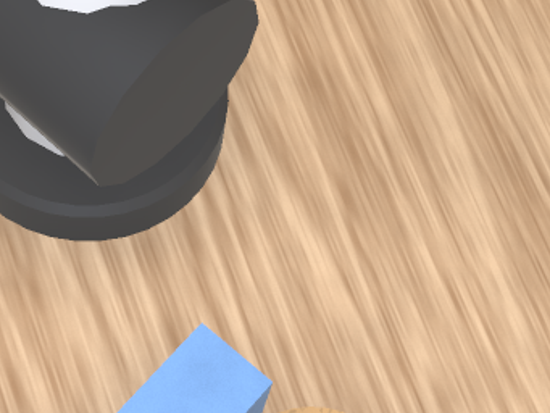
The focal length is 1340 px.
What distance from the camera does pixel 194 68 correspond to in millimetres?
551

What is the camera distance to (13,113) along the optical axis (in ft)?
1.981

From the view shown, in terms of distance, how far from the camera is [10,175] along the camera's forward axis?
0.599 meters

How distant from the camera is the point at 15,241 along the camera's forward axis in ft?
2.045

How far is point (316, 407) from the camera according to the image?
23.65 inches

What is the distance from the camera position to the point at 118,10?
0.514 meters
